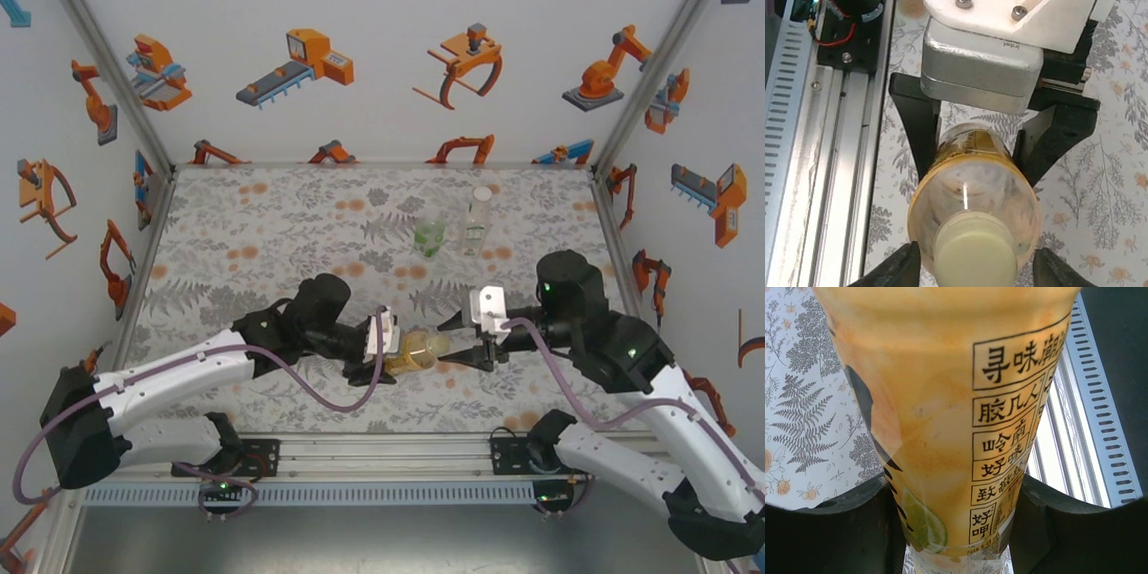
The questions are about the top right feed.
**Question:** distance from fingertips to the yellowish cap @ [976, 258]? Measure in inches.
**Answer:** 0.3 inches.

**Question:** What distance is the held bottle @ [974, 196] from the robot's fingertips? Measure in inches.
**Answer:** 1.1 inches.

